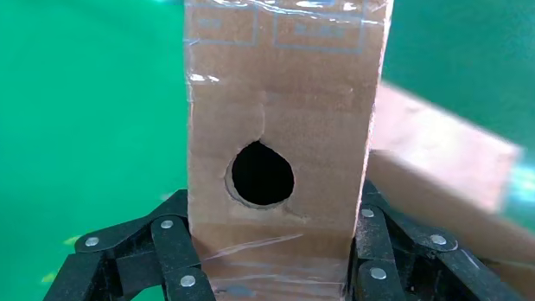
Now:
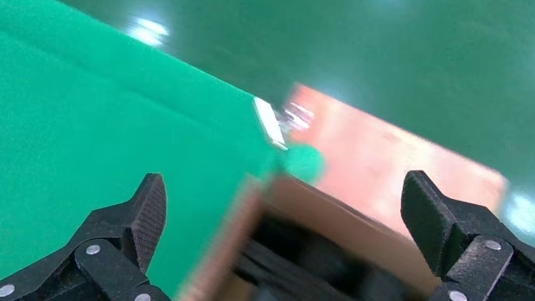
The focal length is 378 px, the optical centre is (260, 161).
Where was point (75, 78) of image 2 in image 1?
[135, 33]
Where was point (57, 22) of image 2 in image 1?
out of view
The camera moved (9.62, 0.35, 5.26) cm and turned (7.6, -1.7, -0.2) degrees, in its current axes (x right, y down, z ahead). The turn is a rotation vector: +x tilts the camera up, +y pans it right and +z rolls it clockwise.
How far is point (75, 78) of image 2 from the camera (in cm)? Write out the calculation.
In image 1: (135, 33)
Lens distortion: small
Corrected for the turn = (135, 33) rotated by (-7.6, 1.7, 0.2) degrees = (152, 87)
Shift in x = 152 - 75 = 77 px
Pixels from centre = 152 - 260 = -108 px
Depth = (focal length × move right - pixels from centre × move ahead) / shift = (378 × 9.62 - (-108) × 5.26) / 77 = (3636.36 - (-568.08)) / 77 = 4204.44 / 77 = 54.6 cm
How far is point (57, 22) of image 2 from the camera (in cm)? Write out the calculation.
In image 1: out of view, so can't triangulate
Depth ≈ 56.3 cm
